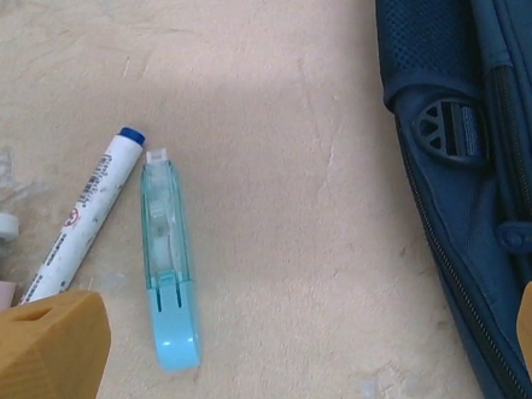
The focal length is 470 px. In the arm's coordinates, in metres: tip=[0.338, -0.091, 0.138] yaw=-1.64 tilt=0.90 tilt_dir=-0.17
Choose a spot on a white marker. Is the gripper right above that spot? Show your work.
White marker: pixel (88, 212)
Spot straight below the gripper: (270, 333)
Gap right in the image ≈ -0.080 m
Gap up in the image ≈ 0.047 m
Image right, in the arm's axes = (cos(yaw), sin(yaw)) = (cos(-1.64), sin(-1.64)) = (-0.069, -0.998)
Image up, in the arm's axes = (-sin(yaw), cos(yaw)) = (0.998, -0.069)
Move = gap right × image right + gap up × image up = -0.080 × (-0.069, -0.998) + 0.047 × (0.998, -0.069) = (0.052, 0.077) m
Target = tip + move = (0.338, -0.091) + (0.052, 0.077) = (0.390, -0.014) m
Length of the move = √(0.052² + 0.077²) = 0.093 m
Lined up (within 0.02 m)? 0.093 ≥ 0.02, so no
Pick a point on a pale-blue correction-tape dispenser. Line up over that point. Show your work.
Pale-blue correction-tape dispenser: pixel (168, 264)
Spot straight below the gripper: (270, 333)
Gap right in the image ≈ -0.044 m
Gap up in the image ≈ 0.025 m
Image right, in the arm's axes = (cos(yaw), sin(yaw)) = (cos(-1.64), sin(-1.64)) = (-0.069, -0.998)
Image up, in the arm's axes = (-sin(yaw), cos(yaw)) = (0.998, -0.069)
Move = gap right × image right + gap up × image up = -0.044 × (-0.069, -0.998) + 0.025 × (0.998, -0.069) = (0.028, 0.042) m
Target = tip + move = (0.338, -0.091) + (0.028, 0.042) = (0.366, -0.049) m
Length of the move = √(0.028² + 0.042²) = 0.050 m
Lined up before moving (within 0.02 m)? 0.050 ≥ 0.02, so no
